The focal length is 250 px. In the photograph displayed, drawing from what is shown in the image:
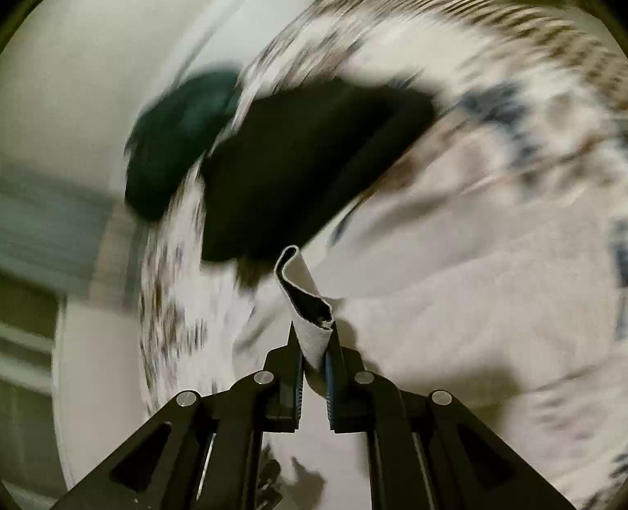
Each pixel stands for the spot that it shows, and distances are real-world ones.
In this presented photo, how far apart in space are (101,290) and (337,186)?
81.54 inches

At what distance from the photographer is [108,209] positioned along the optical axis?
1.769 metres

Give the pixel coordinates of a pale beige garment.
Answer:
(477, 296)

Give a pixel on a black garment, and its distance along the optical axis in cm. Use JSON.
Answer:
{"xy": [297, 170], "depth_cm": 39.1}

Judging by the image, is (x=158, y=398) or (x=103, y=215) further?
(x=103, y=215)

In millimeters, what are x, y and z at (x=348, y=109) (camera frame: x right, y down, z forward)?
(56, -231, 348)

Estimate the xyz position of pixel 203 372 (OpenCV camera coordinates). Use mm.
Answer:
(-338, 357, 652)

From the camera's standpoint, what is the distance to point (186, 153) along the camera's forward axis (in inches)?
47.43

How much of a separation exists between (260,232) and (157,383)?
44.58 inches

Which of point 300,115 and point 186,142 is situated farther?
point 186,142

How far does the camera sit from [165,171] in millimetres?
1257

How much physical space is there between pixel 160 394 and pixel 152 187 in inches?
47.79

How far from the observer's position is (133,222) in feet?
6.344

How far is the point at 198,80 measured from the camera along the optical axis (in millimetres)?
1212

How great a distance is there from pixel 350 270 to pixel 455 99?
0.359 m

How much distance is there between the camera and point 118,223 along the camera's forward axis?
71.54 inches

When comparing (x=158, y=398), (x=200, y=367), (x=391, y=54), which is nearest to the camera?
(x=391, y=54)

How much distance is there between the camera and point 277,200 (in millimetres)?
419

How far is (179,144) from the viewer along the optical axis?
3.876 ft
